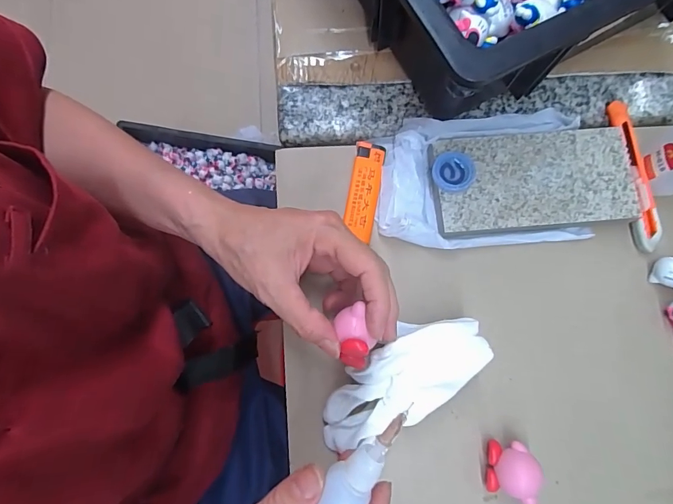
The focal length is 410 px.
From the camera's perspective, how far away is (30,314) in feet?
0.630

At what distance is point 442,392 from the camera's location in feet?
0.876

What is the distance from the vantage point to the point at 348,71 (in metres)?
0.336

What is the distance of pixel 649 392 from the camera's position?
0.297 meters

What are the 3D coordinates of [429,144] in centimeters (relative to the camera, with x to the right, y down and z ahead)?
(7.1, -8.3, 31.4)

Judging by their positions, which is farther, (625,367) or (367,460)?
(625,367)

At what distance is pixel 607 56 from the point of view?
1.109 feet

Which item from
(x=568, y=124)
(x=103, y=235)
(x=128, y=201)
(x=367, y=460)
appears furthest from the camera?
(x=568, y=124)

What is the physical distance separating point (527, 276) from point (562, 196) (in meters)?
0.066

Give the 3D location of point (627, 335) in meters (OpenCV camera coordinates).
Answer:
(0.219, 0.063, 0.307)

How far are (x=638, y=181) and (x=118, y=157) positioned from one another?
388mm

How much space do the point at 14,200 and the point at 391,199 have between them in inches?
9.05

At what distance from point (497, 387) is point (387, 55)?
276mm

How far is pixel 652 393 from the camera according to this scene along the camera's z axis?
29.6 cm

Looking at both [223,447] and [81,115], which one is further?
[223,447]

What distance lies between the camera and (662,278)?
0.983ft

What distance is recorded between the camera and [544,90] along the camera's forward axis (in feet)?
1.108

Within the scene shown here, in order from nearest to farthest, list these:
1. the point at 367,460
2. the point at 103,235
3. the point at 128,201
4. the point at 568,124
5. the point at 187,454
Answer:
the point at 367,460 → the point at 103,235 → the point at 128,201 → the point at 568,124 → the point at 187,454

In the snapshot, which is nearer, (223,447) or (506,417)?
(506,417)

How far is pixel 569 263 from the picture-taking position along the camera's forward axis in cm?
31.5

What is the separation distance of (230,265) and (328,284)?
8.5 cm

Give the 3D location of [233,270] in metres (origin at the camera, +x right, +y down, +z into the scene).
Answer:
(-0.064, 0.011, 0.254)
